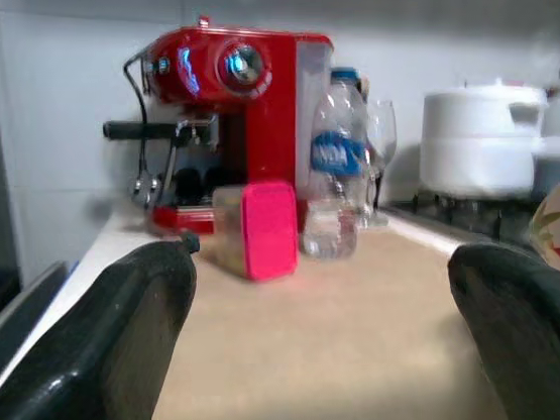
How far back from the lens is the surface at [473, 228], in centimeters?
Roughly 53.9 centimetres
How far back from the lens is the surface at [265, 90], in centimeters?
Roughly 49.7 centimetres
How far back from the lens is the surface at [549, 25], in centimeters?
Roughly 86.1 centimetres
How far back from the lens is the surface at [191, 68], in centimeters?
Roughly 47.7 centimetres
How far back from the lens is the surface at [189, 43], in centimeters?
Roughly 47.4 centimetres
How far back from the lens is the surface at [142, 147], in centimeters?
Roughly 56.5 centimetres
